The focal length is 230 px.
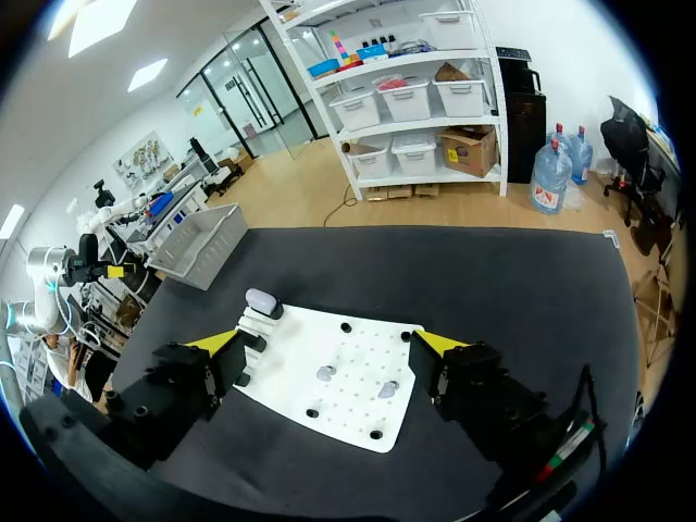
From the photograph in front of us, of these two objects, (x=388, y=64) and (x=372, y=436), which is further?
(x=388, y=64)

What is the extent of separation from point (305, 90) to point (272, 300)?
3629 mm

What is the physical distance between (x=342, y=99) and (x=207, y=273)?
1333mm

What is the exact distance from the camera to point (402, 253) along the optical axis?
34.8 centimetres

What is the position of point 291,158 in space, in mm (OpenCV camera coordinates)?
(-633, -1415, 3172)

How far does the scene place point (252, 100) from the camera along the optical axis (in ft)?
10.272

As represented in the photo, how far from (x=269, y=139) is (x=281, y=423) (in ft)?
14.191

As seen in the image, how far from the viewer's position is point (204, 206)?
5.573 ft

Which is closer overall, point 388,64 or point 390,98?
point 388,64

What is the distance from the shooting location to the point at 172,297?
1.758 ft

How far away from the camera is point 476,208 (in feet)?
4.286

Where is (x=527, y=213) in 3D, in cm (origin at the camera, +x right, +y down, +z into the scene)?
(126.6, -26.1, 109.5)

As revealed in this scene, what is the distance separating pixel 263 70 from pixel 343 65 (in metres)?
2.519

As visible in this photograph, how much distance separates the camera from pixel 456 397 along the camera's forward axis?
62mm

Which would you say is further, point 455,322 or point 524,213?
point 524,213

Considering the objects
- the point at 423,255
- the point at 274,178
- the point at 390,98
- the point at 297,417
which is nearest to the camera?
the point at 297,417

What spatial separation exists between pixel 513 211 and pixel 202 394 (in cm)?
167.7

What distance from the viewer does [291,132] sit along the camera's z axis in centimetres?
341.2

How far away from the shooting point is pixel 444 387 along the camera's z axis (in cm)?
7.0

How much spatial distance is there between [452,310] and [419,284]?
0.205 ft

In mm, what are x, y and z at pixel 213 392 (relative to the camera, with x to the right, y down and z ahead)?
(-44, 51, 65)

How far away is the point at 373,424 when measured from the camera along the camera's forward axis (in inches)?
7.68

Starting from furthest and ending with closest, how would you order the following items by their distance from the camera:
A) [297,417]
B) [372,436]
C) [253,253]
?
[253,253]
[297,417]
[372,436]
